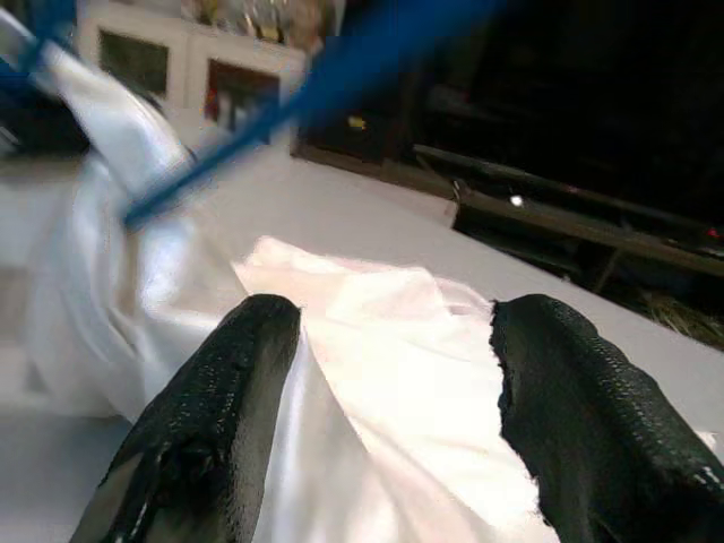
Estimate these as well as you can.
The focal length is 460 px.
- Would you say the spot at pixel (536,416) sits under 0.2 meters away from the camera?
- yes
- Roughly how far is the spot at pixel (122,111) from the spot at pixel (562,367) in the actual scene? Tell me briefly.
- 0.146 meters or so.
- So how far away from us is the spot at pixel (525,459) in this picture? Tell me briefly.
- It's 0.082 meters away.
